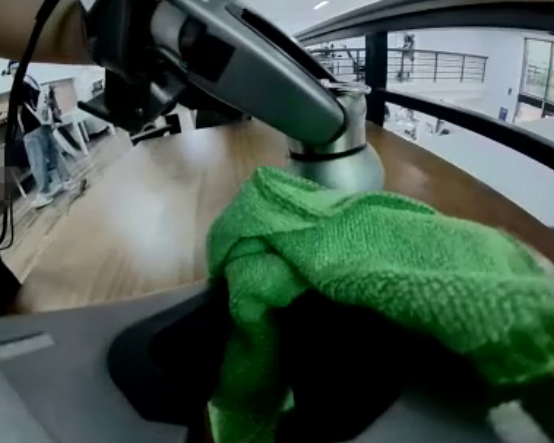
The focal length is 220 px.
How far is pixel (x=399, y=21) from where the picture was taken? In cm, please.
Approx. 31.3 cm
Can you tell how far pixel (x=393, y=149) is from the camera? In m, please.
Approx. 0.340 m
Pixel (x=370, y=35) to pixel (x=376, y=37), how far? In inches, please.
Approx. 0.8 in
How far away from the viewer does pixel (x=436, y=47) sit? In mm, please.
Approx. 4274 mm
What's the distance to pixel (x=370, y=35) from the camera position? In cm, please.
Approx. 43.9 cm
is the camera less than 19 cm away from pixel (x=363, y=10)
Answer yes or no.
No
